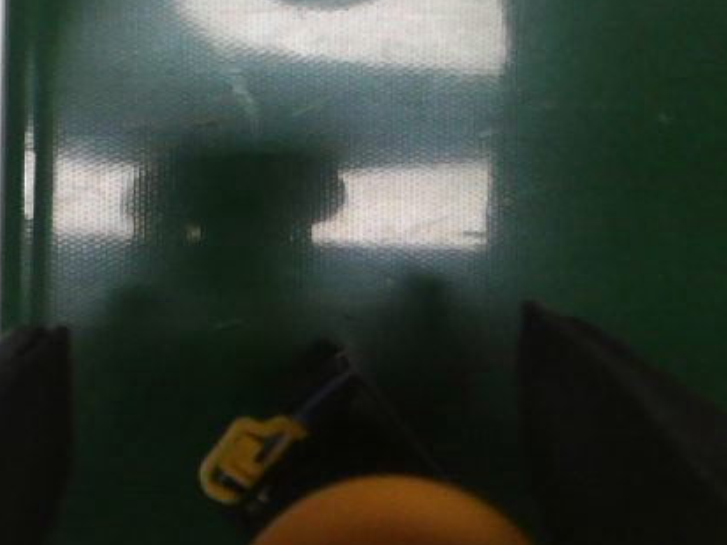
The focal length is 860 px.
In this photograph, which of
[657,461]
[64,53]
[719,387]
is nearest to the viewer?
[657,461]

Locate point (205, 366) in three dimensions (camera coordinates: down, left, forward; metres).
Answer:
(0.018, 0.030, 0.167)

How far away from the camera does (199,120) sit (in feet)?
0.53

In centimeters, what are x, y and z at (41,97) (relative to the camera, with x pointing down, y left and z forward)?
(-3.3, 6.1, 15.8)

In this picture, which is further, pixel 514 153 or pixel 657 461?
pixel 514 153

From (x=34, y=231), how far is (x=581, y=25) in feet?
0.37

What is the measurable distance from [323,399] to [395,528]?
58 mm

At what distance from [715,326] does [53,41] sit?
13.8 centimetres

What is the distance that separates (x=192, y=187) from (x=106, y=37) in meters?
0.03

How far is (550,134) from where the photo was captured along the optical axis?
169 millimetres

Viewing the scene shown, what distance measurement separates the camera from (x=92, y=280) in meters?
0.16

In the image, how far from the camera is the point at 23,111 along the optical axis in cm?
15.9

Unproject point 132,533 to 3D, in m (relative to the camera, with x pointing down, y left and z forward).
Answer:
(0.049, 0.044, 0.168)

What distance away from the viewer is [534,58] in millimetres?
167

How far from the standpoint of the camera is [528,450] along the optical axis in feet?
0.43

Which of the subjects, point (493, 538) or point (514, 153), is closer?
point (493, 538)

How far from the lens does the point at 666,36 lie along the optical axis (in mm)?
169

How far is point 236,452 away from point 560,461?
0.225 feet

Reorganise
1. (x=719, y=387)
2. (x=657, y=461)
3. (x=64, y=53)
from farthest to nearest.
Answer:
(x=719, y=387), (x=64, y=53), (x=657, y=461)

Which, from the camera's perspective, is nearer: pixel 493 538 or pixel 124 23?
pixel 493 538

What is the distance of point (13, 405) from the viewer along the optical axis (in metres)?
0.10

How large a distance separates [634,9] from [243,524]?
0.405 feet

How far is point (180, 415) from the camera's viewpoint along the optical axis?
0.17m
